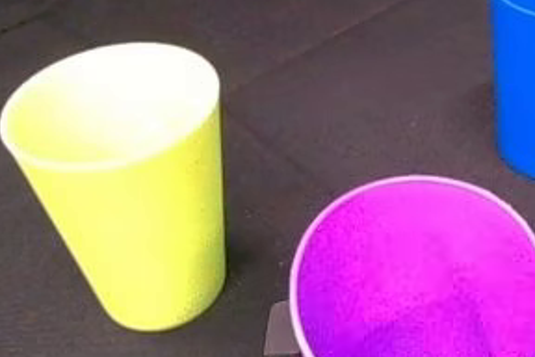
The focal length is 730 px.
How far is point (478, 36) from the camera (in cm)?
40.1
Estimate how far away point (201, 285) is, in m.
0.244
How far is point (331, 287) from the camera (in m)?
0.177
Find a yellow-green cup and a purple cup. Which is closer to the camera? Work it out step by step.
Yellow-green cup: at (110, 131), depth ≈ 24.5 cm
Purple cup: at (424, 305), depth ≈ 18.7 cm
Compare the depths: 18.7 < 24.5
Closer: purple cup
